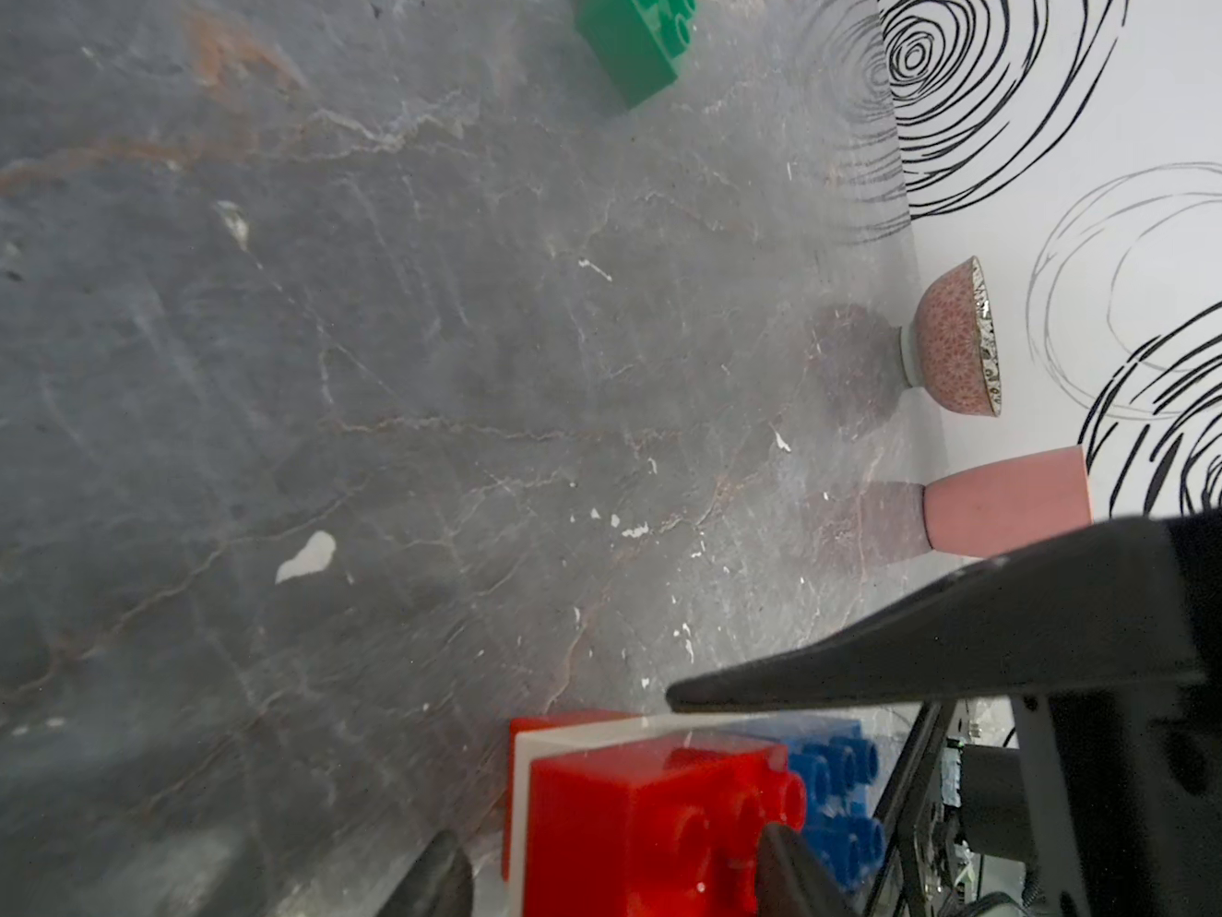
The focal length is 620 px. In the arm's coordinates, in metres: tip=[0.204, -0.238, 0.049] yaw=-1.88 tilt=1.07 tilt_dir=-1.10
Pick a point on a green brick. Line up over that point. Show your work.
Green brick: pixel (635, 15)
Where the gripper would land: (606, 846)
Error right in the image ≈ 0.046 m
Error up in the image ≈ 0.200 m
Image right, in the arm's axes = (cos(yaw), sin(yaw)) = (cos(-1.88), sin(-1.88)) = (-0.304, -0.953)
Image up, in the arm's axes = (-sin(yaw), cos(yaw)) = (0.953, -0.304)
Move = error right × image right + error up × image up = 0.046 × (-0.304, -0.953) + 0.200 × (0.953, -0.304) = (0.177, -0.105) m
Goal = tip + move = (0.204, -0.238) + (0.177, -0.105) = (0.381, -0.343) m
Length of the move = √(0.177² + (-0.105)²) = 0.206 m
Already lined up (within 0.02 m)? 0.206 ≥ 0.02, so no
